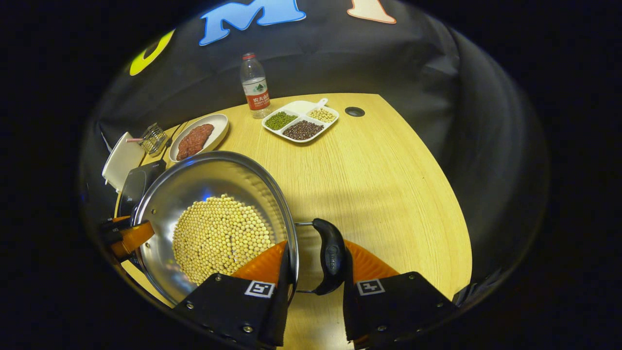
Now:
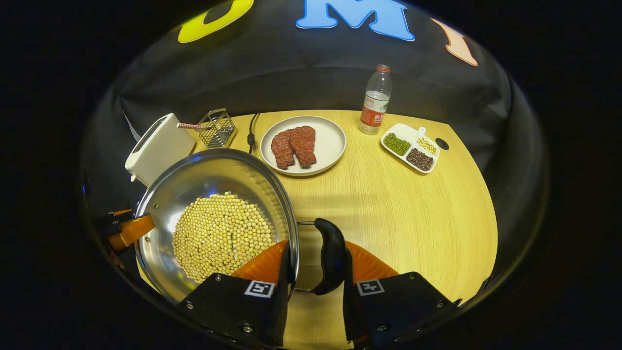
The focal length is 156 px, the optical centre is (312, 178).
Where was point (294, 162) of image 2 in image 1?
hidden
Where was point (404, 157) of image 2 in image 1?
[280, 131]
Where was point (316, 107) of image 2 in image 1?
[227, 106]
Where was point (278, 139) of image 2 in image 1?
[184, 139]
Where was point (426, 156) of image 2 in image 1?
[316, 125]
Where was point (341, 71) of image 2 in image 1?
[237, 69]
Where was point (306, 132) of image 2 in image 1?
[203, 129]
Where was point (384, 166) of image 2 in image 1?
[258, 144]
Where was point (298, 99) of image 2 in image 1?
[211, 102]
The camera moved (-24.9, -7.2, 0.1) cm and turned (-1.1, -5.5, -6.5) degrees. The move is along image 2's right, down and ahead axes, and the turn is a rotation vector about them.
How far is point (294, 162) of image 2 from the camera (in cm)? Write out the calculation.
Match in image 1: hidden, so can't triangulate
Estimated depth ≈ 35.7 cm
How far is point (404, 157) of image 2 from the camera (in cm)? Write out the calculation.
Match in image 1: (280, 131)
Lens distortion: too large to triangulate
Estimated depth ≈ 32.5 cm
